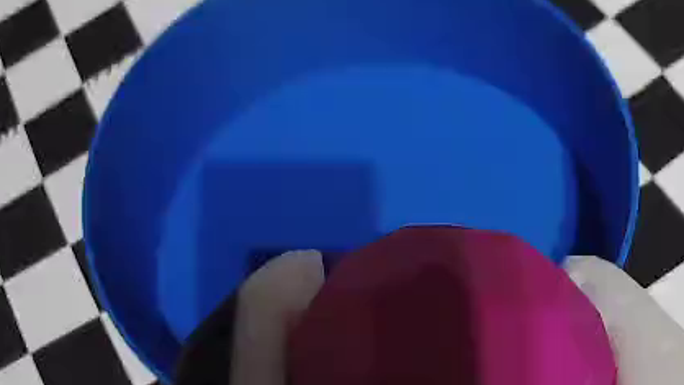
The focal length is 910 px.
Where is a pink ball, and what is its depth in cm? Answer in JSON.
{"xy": [454, 366], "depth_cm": 8.5}
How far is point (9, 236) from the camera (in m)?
0.194
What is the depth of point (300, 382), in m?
0.091
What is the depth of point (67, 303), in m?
0.185
